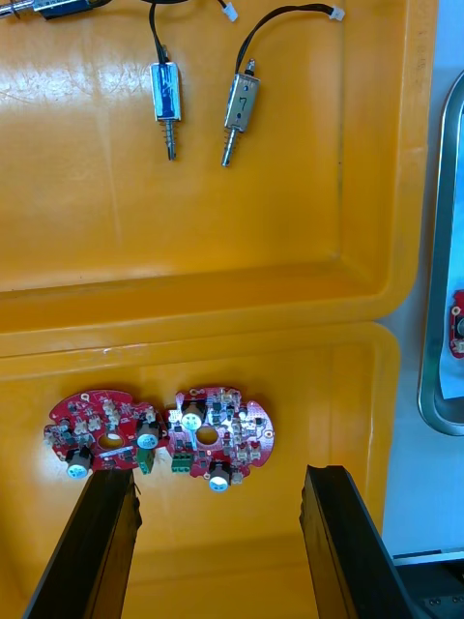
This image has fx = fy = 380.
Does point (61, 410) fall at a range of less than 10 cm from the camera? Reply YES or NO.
NO
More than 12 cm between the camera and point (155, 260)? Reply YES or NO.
YES
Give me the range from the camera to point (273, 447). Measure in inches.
Approximately 12.0 in.
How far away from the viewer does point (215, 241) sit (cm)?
Looks like 26.4 cm.
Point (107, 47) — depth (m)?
It's 0.221 m away.
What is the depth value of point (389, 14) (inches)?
Maybe 7.2 in.
